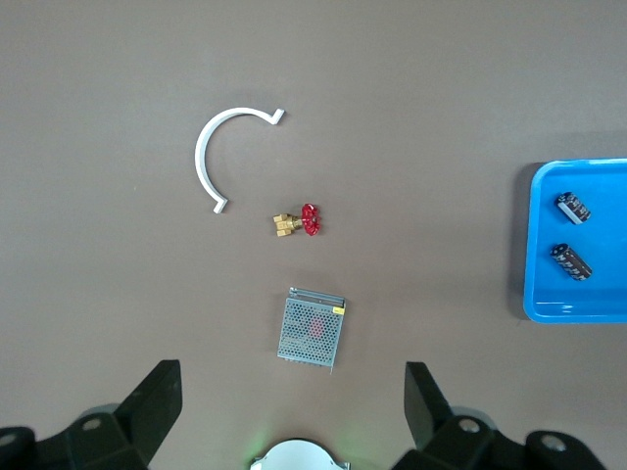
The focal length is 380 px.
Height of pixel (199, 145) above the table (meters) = 0.023
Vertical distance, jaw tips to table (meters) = 0.489
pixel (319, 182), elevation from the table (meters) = 0.000
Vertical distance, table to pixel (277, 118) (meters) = 0.017
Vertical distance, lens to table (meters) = 0.638
